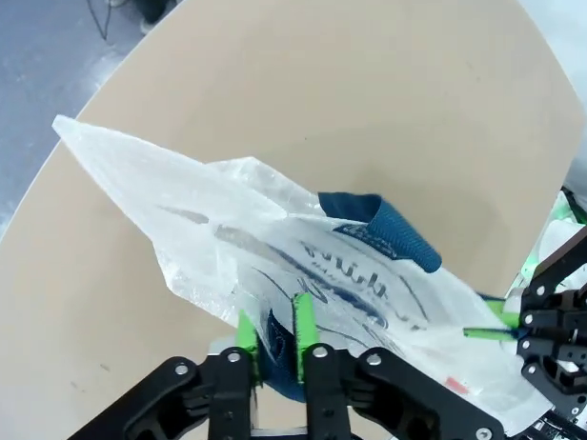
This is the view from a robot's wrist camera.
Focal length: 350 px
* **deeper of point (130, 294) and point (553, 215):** Point (553, 215).
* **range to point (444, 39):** 0.394 m.
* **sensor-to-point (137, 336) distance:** 0.348 m.
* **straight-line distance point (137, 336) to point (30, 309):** 0.140 m.
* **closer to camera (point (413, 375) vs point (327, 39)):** Point (413, 375).
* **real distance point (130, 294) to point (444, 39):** 0.505 m.
